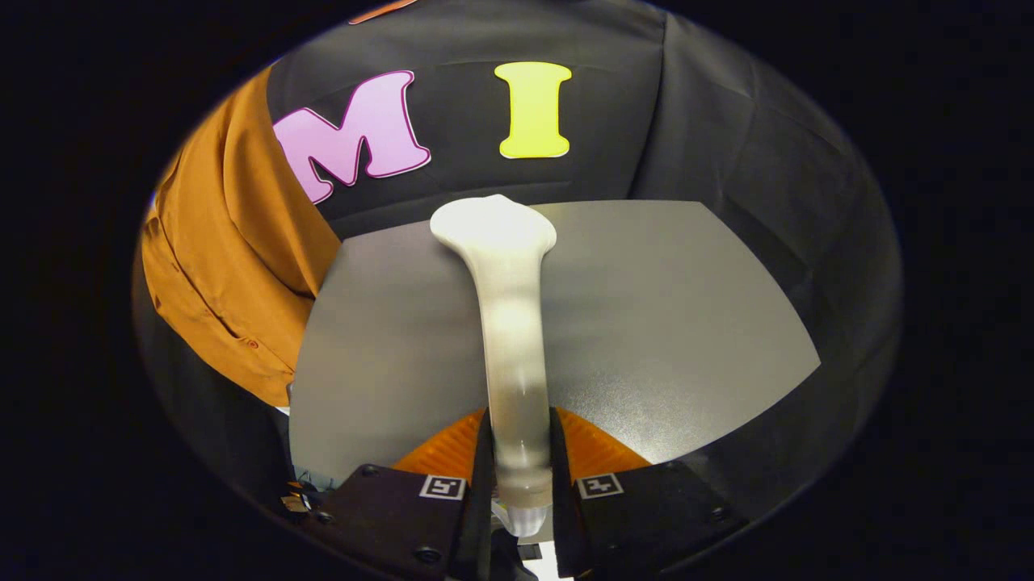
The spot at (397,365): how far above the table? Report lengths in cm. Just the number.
0.0

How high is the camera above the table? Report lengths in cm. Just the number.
18.0

